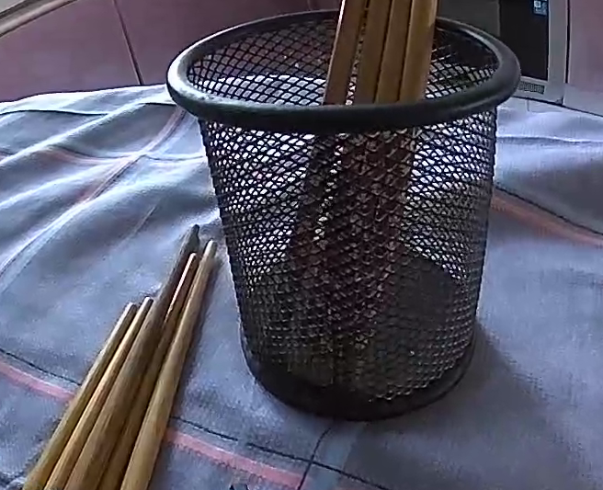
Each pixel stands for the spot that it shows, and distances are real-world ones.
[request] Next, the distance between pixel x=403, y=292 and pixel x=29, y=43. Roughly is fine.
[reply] about 86 centimetres
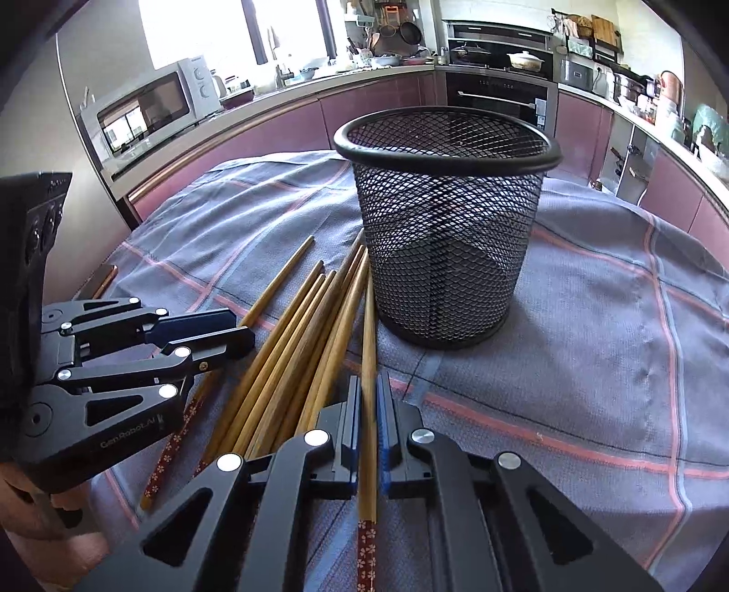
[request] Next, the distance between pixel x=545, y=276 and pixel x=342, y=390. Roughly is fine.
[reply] about 14 centimetres
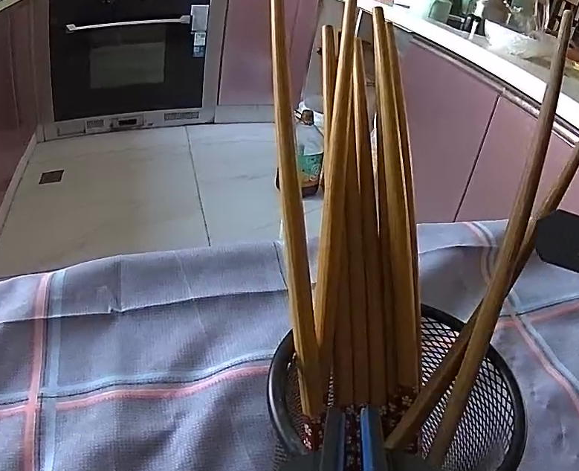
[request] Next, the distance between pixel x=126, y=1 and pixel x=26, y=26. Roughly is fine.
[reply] about 46 centimetres
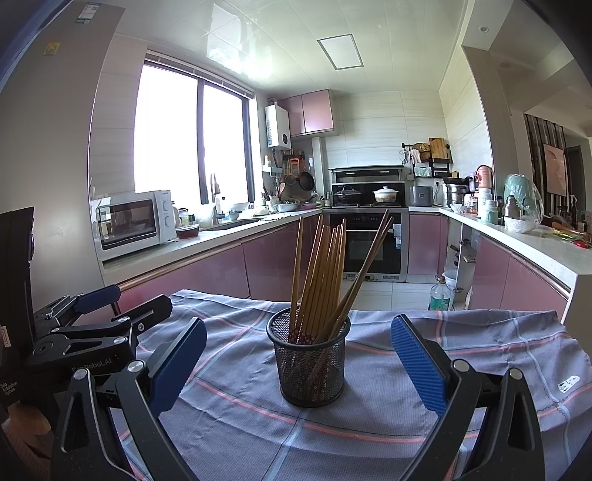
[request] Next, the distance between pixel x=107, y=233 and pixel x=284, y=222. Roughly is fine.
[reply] about 115 centimetres
